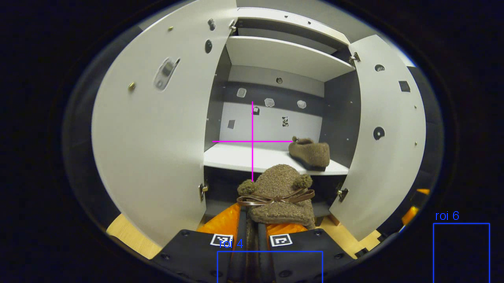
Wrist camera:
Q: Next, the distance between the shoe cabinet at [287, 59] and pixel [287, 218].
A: About 570 mm
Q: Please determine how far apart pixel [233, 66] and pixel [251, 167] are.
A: About 546 mm
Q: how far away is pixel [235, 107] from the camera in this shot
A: About 555 mm
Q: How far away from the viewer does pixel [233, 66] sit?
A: About 506 mm
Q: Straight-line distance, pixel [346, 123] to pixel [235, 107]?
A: About 483 mm
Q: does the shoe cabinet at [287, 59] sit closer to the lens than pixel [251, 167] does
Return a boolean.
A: False
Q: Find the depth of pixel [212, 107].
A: About 392 mm
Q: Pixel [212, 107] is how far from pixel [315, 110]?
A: About 483 mm
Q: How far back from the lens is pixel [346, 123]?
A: About 386 mm
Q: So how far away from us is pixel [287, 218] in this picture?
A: About 84 mm
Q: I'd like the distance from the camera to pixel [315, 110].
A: About 559 mm
